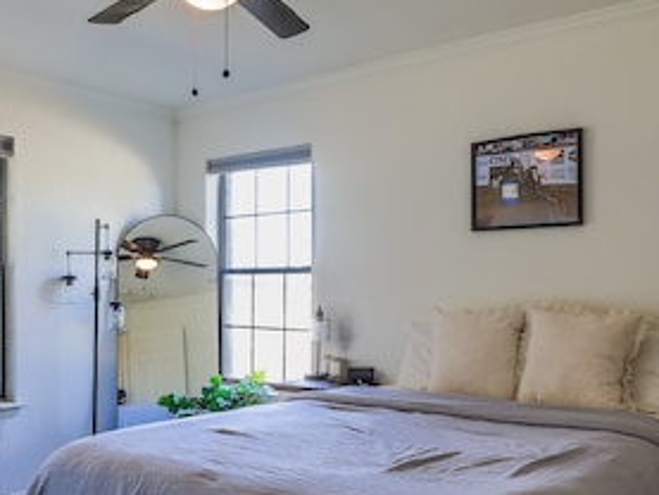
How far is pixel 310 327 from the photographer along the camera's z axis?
4243 millimetres

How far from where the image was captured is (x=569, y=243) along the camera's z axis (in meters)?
3.29

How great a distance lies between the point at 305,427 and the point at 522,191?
1726 millimetres

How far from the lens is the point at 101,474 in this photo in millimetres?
1940

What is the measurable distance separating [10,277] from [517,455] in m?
3.21

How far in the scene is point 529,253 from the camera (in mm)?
3401

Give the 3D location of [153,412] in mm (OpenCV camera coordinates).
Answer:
(-1132, 1069, 4275)

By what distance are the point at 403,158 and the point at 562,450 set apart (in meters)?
2.20

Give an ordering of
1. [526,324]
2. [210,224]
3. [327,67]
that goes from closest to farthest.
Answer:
[526,324]
[327,67]
[210,224]

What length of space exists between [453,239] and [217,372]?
1.95 meters

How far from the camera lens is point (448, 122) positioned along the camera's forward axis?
3.73 meters

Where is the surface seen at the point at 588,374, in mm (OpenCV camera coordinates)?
(1055, 525, 2761)

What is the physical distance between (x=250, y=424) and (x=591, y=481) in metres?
1.18

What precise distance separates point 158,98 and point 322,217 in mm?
1499

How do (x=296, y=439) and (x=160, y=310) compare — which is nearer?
(x=296, y=439)

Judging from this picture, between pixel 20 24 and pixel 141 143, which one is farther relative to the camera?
pixel 141 143

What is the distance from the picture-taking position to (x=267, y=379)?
4.43m

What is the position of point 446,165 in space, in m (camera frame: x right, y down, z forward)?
(0.62, -0.43, 3.72)

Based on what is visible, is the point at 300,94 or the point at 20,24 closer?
the point at 20,24

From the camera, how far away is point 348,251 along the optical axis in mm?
4052

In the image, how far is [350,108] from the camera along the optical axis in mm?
4112

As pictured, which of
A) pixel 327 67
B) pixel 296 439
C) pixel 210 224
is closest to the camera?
pixel 296 439

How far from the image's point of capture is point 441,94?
12.3ft
